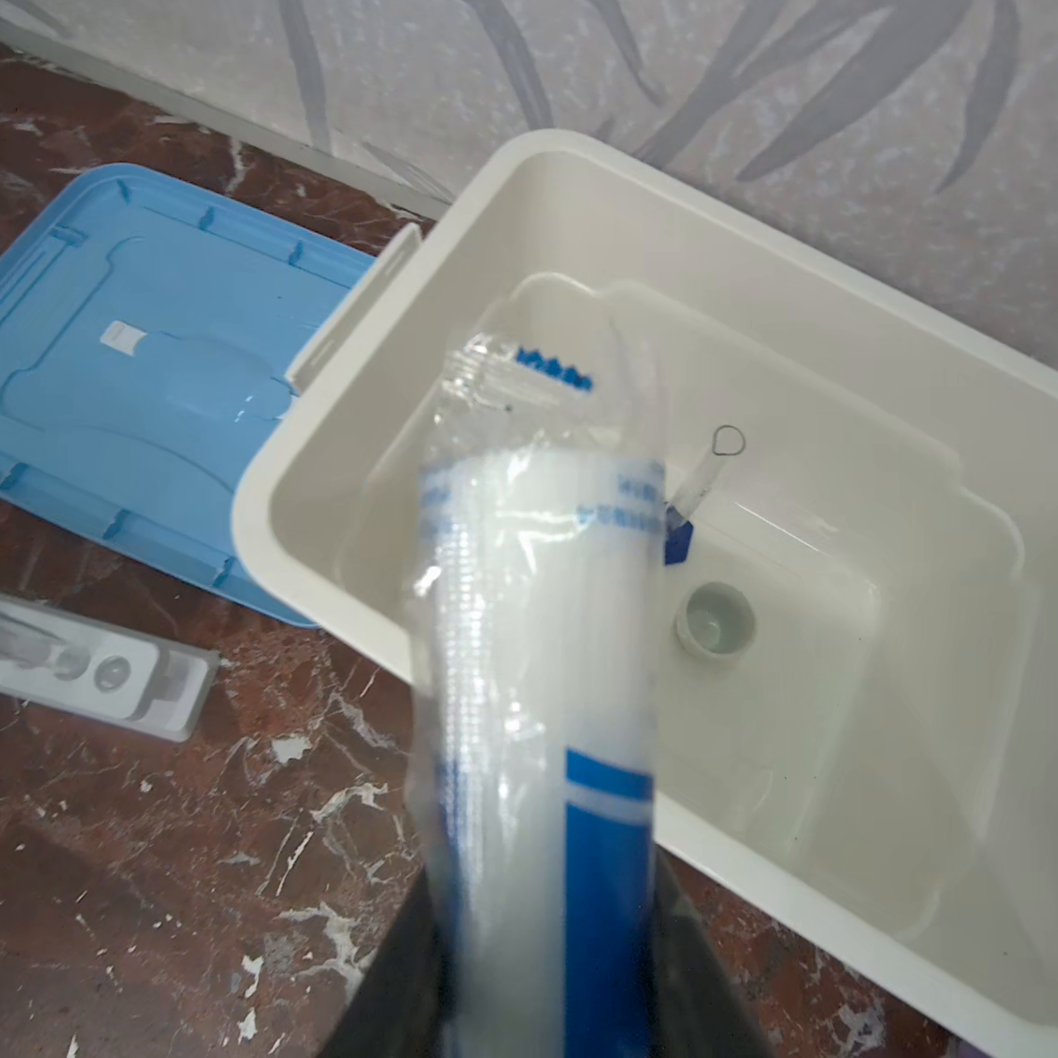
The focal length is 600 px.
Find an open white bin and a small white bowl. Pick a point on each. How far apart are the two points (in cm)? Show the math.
Open white bin: at (628, 172), depth ≈ 27.6 cm
Small white bowl: at (716, 621), depth ≈ 37.7 cm
Difference in the image plane ≈ 21.9 cm
Depth difference = 37.7 − 27.6 = 10.1 cm
Total distance = √(difference in the image plane² + depth difference²) = √(21.9² + 10.1²) = 24.1 cm
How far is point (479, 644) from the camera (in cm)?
7.4
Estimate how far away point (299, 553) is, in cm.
22.9
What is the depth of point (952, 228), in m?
0.37
